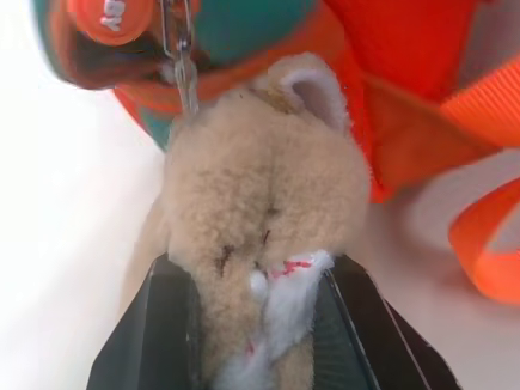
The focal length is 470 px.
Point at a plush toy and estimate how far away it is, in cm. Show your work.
Pixel: (257, 236)
Edges: (141, 234), (320, 279)
Apparent size = √((320 - 141)² + (279 - 234)²) = 185 px
Real size ≈ 3.5 cm
Depth = focal length × real size / apparent size = 470 × 3.5 / 185 = 8.9 cm
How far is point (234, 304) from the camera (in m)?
0.077
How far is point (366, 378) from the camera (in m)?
0.062
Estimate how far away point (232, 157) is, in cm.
8.3
